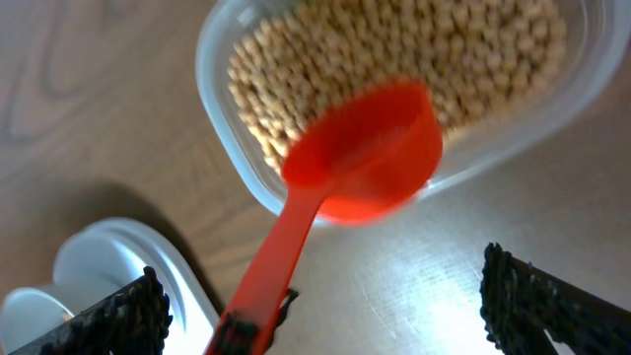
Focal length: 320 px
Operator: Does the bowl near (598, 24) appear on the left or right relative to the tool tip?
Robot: right
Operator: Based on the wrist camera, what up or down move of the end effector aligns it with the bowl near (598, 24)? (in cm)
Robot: up 7.3 cm
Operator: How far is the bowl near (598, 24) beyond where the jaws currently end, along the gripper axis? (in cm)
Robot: about 4.8 cm
